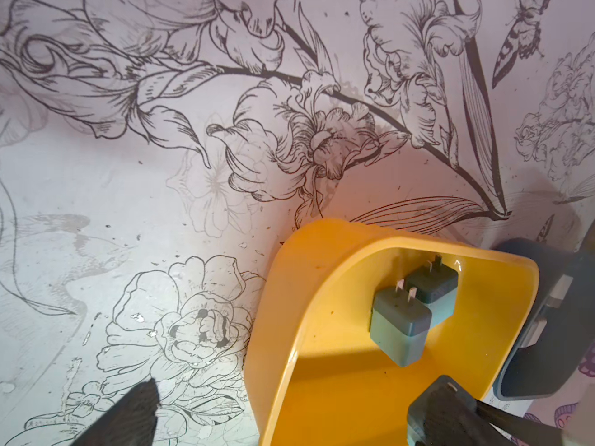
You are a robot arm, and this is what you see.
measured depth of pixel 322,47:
0.174 m
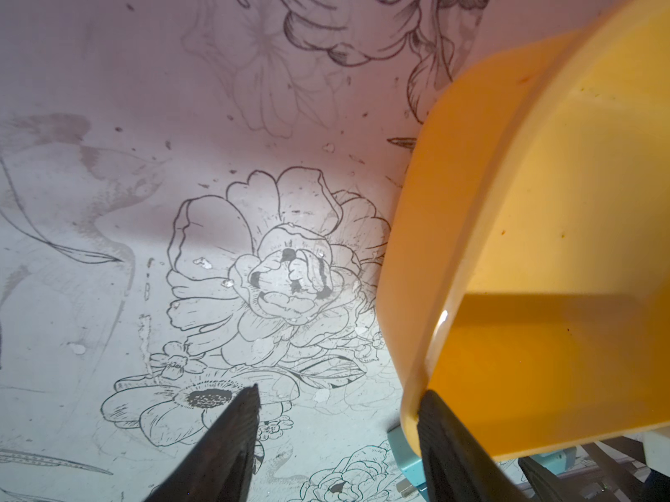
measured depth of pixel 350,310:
0.157 m
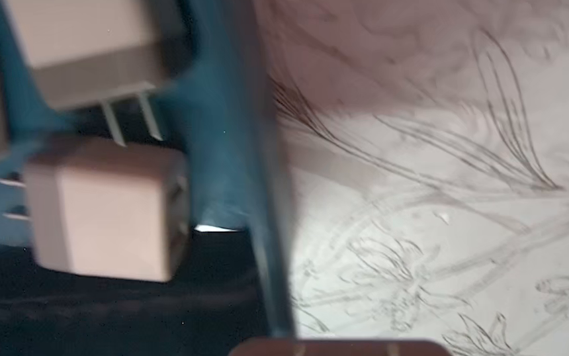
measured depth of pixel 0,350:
0.197 m
